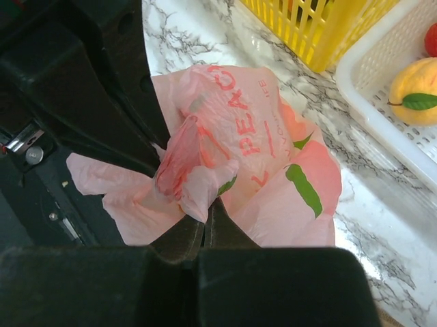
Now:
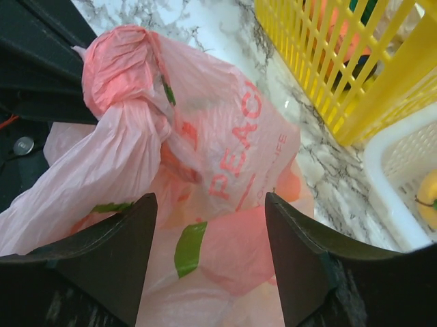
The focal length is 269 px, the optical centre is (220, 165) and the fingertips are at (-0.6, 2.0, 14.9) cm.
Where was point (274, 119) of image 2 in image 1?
[246, 75]
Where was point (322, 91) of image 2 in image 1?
[288, 27]
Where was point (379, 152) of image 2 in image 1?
[348, 70]
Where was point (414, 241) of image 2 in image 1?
[391, 138]
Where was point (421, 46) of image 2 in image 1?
out of view
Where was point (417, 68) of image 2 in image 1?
out of view
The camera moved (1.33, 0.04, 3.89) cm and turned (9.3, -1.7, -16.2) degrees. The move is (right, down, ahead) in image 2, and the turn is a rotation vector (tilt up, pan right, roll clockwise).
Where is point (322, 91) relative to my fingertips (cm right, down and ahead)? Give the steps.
Same point in image 1: (288, 27)
Lens distortion: small
With the camera's turn undone = (288, 27) rotated by (-9.3, 1.7, 16.2) degrees = (320, 100)
Parallax in y = 100 - 91 = 9 px, too small to triangulate
Depth by eye ~ 31.2 cm
Right of the camera ~ 12.0 cm
Down from the camera ~ -8.6 cm
From the fingertips = (right, down, depth) - fingertips = (12.0, -8.6, 31.2) - (-0.6, 2.0, 14.9) = (12.6, -10.6, 16.3) cm
Between the fingers? no
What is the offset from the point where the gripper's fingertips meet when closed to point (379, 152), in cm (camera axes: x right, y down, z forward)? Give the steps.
Same point in image 1: (348, 70)
Lens distortion: small
With the camera's turn undone = (348, 70) rotated by (-9.3, 1.7, 16.2) degrees = (369, 154)
Parallax in x = 369 - 379 = -10 px
Pixels from centre = 369 - 220 = 149 px
Depth = (focal length * move right - pixels from centre * move ahead) / parallax = (269 * 1.33 - 149 * 3.89) / (-10) = (357.77 - 579.61) / (-10) = -221.84 / (-10) = 22.2 cm
Right of the camera ~ 13.3 cm
Down from the camera ~ -1.1 cm
From the fingertips = (right, down, depth) - fingertips = (13.3, -1.1, 22.2) - (-0.6, 2.0, 14.9) = (13.9, -3.1, 7.3) cm
Between the fingers? no
